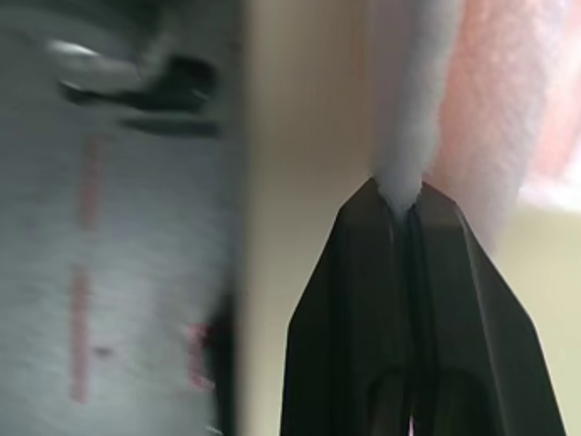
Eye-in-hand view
> Estimate depth: the spot at pixel x=135, y=421. (in millimetres) Digits only.
998
> What's the depth to the spot at pixel x=86, y=399 (millimetres)? Digits only.
987
> Find which of the spot at pixel x=514, y=238 and the spot at pixel x=7, y=84 lies farther from the camera.
spot at pixel x=7, y=84
> How far away does the spot at pixel x=168, y=361 sit from the point where this was shot (millimetres)? Digits only.
988
> How far are the spot at pixel x=86, y=399 and the spot at pixel x=68, y=346 from each other (millimetres)? Digits only.
83
